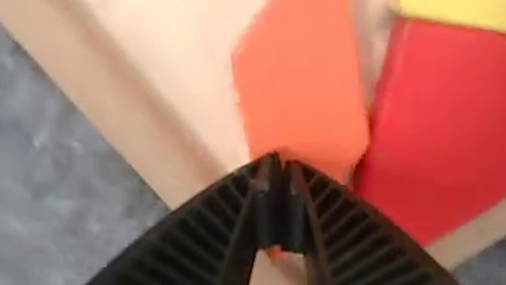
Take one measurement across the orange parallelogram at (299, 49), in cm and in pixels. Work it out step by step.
Actual span ≈ 2.6 cm
Endpoints: (232, 56), (357, 44)
Span in the image = √((357 - 232)² + (56 - 44)²) = 126 px
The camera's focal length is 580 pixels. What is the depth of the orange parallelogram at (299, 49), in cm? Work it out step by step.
Depth = focal length × actual span / span in the image = 580 × 2.6 / 126 = 12.0 cm
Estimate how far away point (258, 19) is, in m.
0.12
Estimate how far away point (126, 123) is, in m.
0.12
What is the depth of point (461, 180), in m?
0.13
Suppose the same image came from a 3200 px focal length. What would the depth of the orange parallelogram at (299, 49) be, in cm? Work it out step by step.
Depth = focal length × actual span / span in the image = 3200 × 2.6 / 126 = 66.0 cm
